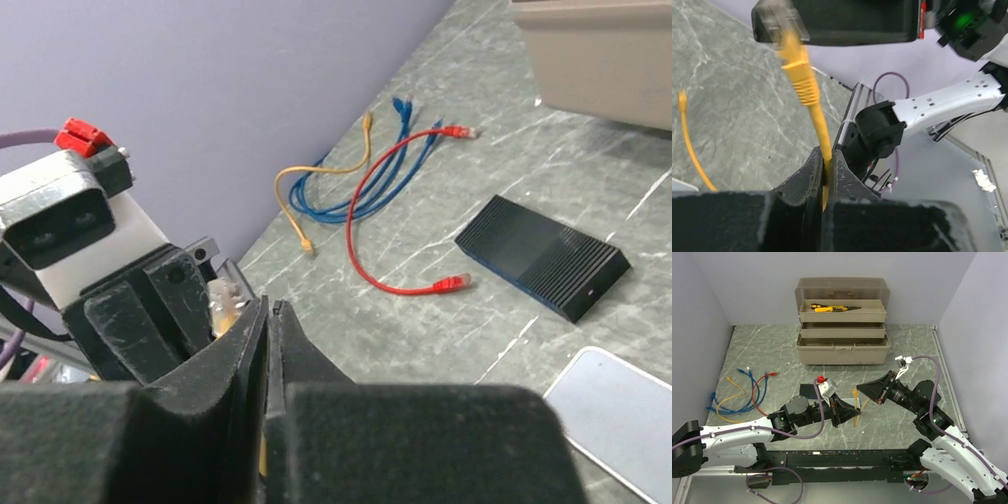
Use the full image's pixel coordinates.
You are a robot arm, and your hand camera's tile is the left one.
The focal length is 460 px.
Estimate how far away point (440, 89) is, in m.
0.692
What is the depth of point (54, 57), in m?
0.646
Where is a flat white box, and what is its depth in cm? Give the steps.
Pixel: (645, 422)
Endpoints: (616, 480), (668, 383)
Apparent size = √((668 − 616)² + (480 − 383)²) = 110 px
True size ≈ 7.1 cm
Depth = focal length × true size ÷ apparent size = 460 × 7.1 ÷ 110 = 29.7 cm
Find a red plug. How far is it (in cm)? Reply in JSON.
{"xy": [454, 281], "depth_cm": 47.3}
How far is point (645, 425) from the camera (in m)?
0.295
